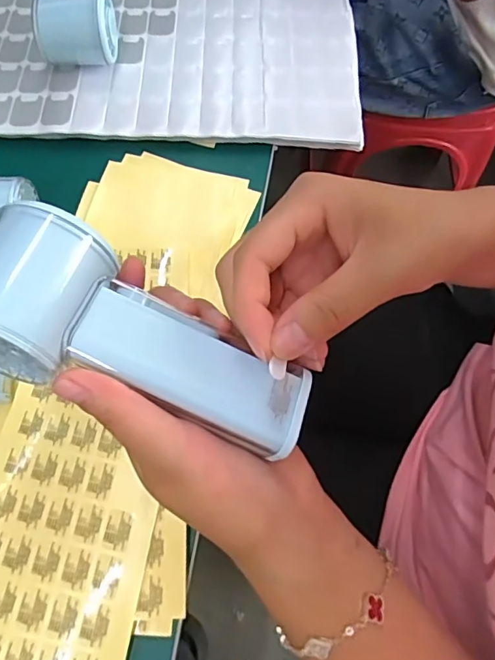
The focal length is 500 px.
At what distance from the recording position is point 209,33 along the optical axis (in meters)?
0.423

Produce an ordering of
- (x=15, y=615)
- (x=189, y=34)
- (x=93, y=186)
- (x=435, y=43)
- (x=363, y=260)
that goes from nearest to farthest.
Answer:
(x=363, y=260) < (x=15, y=615) < (x=93, y=186) < (x=189, y=34) < (x=435, y=43)

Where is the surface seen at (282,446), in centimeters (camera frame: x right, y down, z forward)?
(1.4, 4.5, 21.8)

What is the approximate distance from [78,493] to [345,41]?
1.379 feet

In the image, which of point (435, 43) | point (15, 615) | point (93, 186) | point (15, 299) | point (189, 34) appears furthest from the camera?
point (435, 43)

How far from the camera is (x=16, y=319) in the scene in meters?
0.180

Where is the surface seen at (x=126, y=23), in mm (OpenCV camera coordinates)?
(-114, -289, 426)

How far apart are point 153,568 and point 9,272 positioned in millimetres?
189

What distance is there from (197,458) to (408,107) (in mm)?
718

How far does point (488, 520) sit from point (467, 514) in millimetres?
115

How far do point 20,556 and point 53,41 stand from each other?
1.200 feet

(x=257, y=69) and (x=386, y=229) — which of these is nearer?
(x=386, y=229)

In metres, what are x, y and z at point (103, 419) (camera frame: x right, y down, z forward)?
(-0.056, 0.033, 0.199)

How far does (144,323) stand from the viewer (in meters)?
0.207

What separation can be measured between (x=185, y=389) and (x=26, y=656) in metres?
0.181

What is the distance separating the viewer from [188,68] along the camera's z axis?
0.408 meters

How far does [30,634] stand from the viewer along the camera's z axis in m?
0.284

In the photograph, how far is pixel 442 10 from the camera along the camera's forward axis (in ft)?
2.026

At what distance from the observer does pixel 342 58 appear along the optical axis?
417 mm

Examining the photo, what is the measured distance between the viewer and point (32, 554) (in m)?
0.293

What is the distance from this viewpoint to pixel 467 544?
15.21 inches

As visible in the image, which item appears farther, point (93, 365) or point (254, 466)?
point (254, 466)

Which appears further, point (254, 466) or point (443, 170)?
point (443, 170)
